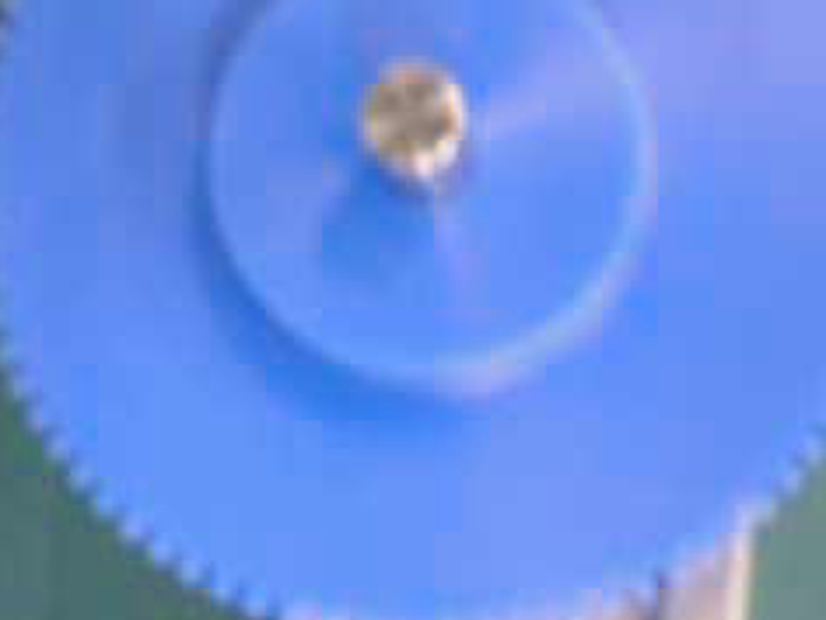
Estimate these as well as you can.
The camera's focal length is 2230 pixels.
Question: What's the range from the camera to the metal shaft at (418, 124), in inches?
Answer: 10.6

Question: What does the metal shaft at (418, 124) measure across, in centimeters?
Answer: 1.4

